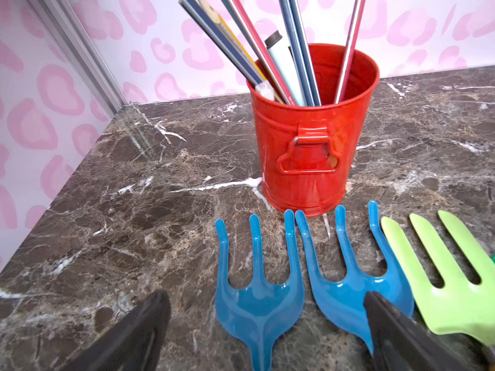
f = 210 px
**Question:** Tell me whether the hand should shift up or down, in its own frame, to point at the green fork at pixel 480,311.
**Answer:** Down.

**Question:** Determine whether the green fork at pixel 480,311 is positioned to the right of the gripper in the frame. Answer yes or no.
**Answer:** Yes.

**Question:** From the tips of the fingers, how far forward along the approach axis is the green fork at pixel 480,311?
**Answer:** Around 3.1 centimeters.

